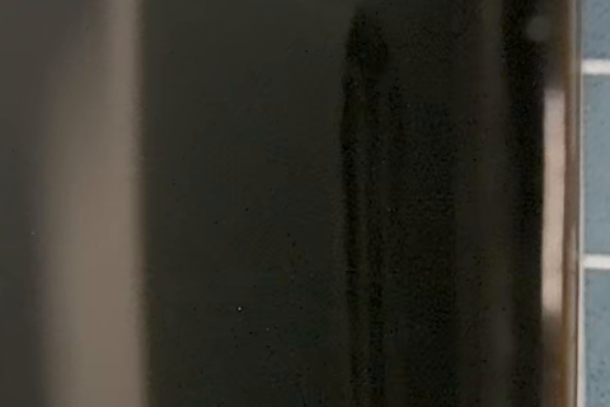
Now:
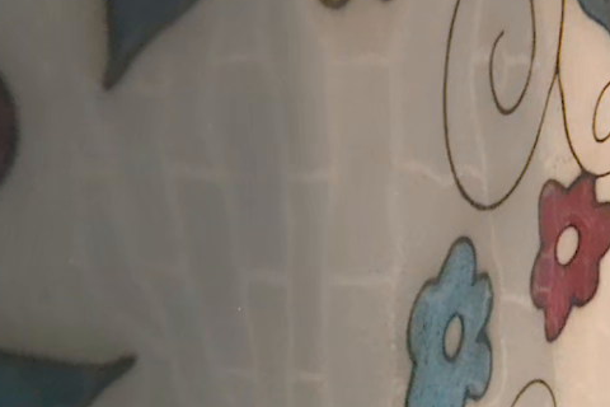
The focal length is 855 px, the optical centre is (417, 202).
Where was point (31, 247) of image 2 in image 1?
moved
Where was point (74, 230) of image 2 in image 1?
moved
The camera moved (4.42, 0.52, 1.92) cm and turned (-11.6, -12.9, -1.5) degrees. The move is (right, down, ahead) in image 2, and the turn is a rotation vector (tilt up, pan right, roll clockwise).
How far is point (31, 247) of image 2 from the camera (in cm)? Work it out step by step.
Same point in image 1: it moved, so can't triangulate
Estimated depth ≈ 8.4 cm
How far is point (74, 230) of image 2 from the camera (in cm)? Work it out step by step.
Same point in image 1: it moved, so can't triangulate
Estimated depth ≈ 8.8 cm
